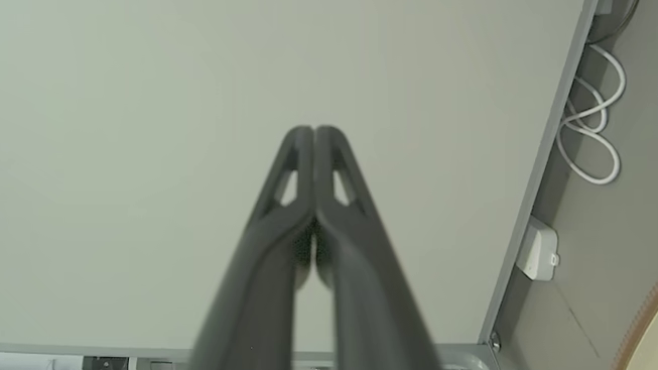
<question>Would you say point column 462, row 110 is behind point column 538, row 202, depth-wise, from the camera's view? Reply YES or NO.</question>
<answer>NO.</answer>
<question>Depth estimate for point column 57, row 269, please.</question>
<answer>82.6 cm.</answer>
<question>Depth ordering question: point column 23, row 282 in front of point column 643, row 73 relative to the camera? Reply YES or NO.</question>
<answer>NO.</answer>
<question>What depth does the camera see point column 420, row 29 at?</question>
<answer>65.3 cm.</answer>
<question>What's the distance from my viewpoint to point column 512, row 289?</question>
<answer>104.3 cm.</answer>
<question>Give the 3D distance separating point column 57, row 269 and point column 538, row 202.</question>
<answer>84.8 cm.</answer>
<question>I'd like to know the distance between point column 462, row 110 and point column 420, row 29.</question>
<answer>14.3 cm.</answer>
